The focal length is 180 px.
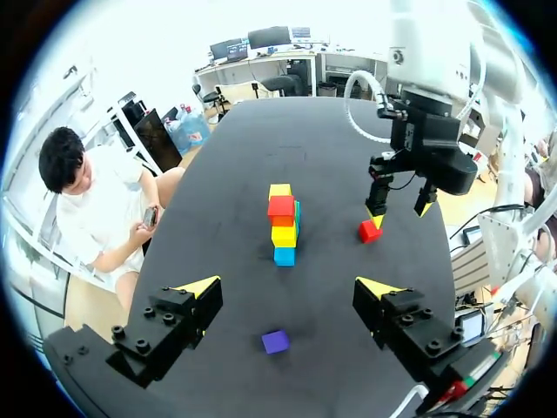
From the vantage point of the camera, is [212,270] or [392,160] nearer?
[392,160]

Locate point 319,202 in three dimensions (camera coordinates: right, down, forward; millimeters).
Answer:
(67, -21, 366)

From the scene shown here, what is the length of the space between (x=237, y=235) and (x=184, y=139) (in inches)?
76.68

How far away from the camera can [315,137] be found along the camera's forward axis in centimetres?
48.7

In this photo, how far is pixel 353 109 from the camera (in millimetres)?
576

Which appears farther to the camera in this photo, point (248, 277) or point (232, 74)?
point (232, 74)

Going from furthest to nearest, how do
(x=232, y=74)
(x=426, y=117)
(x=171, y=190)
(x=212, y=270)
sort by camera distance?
1. (x=232, y=74)
2. (x=171, y=190)
3. (x=212, y=270)
4. (x=426, y=117)

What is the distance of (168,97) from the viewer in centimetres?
165.9

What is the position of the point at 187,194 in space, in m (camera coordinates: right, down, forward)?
(-0.255, -0.047, 0.420)

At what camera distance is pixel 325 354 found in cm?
21.4

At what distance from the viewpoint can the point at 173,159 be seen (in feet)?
5.507

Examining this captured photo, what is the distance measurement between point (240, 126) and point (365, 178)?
0.442 metres

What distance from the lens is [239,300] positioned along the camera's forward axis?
0.906 ft

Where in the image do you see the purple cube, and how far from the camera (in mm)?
(274,341), 212 mm

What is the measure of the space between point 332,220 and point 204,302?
0.293 m

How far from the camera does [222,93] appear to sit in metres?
1.364

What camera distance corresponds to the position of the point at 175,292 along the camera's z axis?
71 millimetres

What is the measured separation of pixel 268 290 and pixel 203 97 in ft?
8.455
